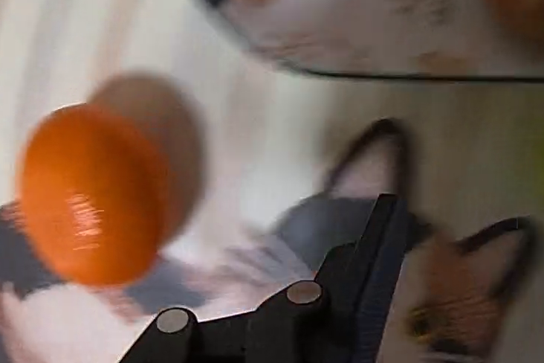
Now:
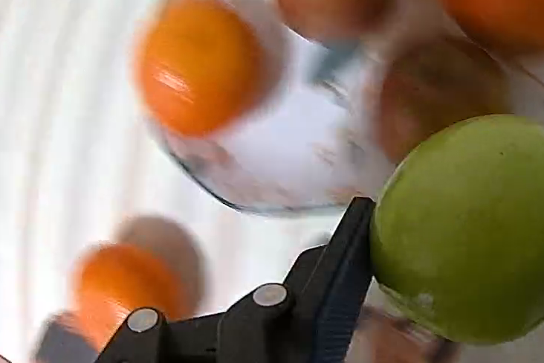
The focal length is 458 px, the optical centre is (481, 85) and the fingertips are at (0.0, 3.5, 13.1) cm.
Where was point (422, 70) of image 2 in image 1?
out of view
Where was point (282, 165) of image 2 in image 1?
[344, 13]
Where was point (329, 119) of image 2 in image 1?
out of view
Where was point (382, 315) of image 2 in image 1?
[443, 234]
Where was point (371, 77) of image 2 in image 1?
out of view
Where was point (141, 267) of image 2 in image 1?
[116, 143]
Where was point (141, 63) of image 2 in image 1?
out of view
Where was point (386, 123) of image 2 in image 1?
out of view
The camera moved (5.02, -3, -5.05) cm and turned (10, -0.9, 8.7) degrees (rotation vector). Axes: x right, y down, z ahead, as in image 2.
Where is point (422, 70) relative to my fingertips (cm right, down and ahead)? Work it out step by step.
Same point in image 1: out of view, so can't triangulate
Estimated depth ≈ 18.8 cm
Right of the camera = (x - centre x) · depth / focal length = (422 - 481) · 18.8 / 458 = -2.4 cm
Down from the camera = (y - centre y) · depth / focal length = (70 - 85) · 18.8 / 458 = -0.6 cm
From the fingertips = (right, down, depth) - fingertips = (-2.4, -0.6, 18.8) - (0.0, 3.5, 13.1) = (-2.4, -4.1, 5.7) cm
Between the fingers? no
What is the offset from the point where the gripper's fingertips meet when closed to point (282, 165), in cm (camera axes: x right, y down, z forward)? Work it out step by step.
Same point in image 1: (344, 13)
Lens distortion: too large to triangulate
Estimated depth ≈ 20.6 cm
Right of the camera ≈ -9.8 cm
Down from the camera ≈ 3.9 cm
From the fingertips = (right, down, depth) - fingertips = (-9.8, 3.9, 20.6) - (0.0, 3.5, 13.1) = (-9.8, 0.4, 7.5) cm
Between the fingers? no
